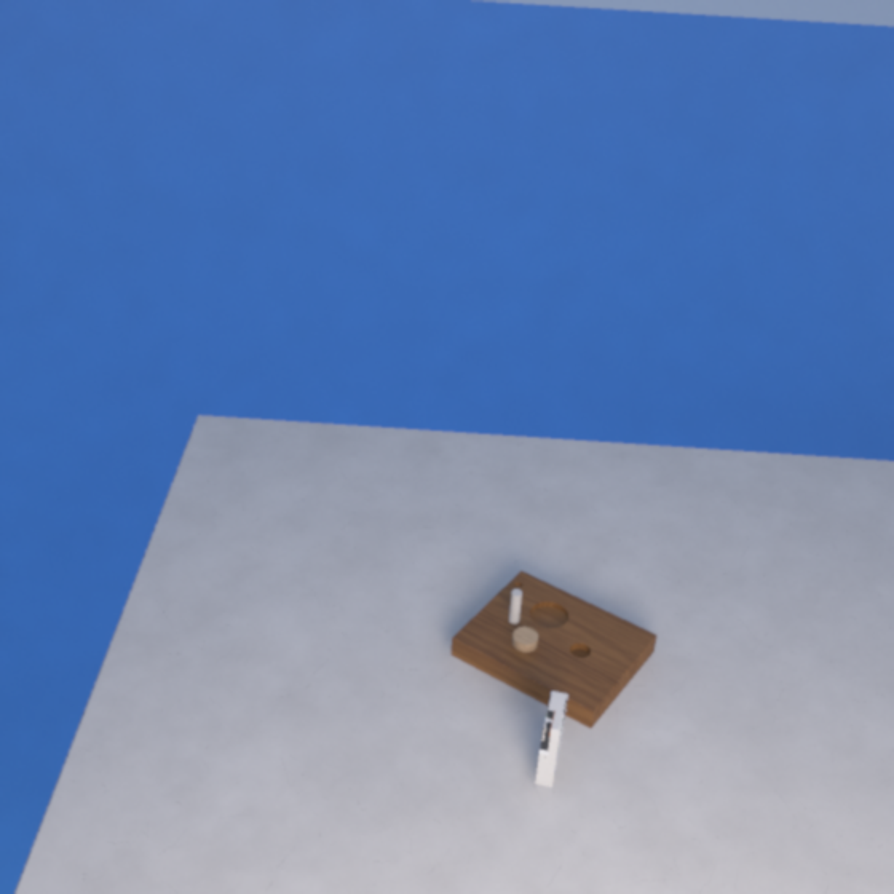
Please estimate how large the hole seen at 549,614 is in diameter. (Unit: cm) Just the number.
3.6

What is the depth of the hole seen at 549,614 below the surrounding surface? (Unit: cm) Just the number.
0.6

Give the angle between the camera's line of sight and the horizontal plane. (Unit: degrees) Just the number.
35

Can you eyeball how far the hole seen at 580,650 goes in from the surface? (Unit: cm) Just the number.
0.7

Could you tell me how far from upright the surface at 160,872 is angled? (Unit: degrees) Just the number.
90

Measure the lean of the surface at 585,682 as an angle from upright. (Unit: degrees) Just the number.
90

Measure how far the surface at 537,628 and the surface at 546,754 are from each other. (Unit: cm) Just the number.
16.3

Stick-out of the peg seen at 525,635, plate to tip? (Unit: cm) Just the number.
0.9

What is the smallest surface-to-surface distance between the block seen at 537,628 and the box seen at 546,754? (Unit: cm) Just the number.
3.6

